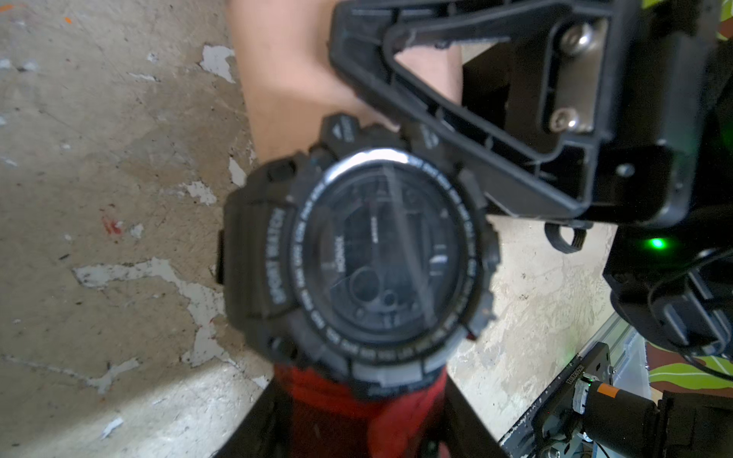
Work out how far the spot at pixel (x=549, y=320) is from the camera's viewpoint. A rough figure will do. Approx. 31 centimetres
Work out how far the spot at pixel (x=663, y=417) is from the camera's viewpoint. A rough figure will do. Approx. 26 centimetres
Work out how far the spot at pixel (x=148, y=279) is from the camera's viewpoint. A rough figure will do. Approx. 11 centimetres
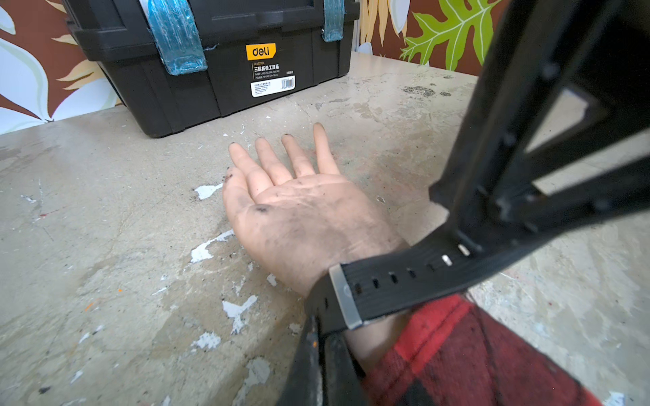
Work out how far the metal buckle at pixel (x=346, y=298) is from the camera's viewpoint. A rough figure will do. Approx. 8 centimetres
Work out how far the watch at pixel (x=386, y=281) is from the camera's viewpoint. A rough figure will do. Approx. 8 centimetres
Work out how far the desk at pixel (x=105, y=245) is from the camera's viewpoint. A rough figure will do. Approx. 18 centimetres
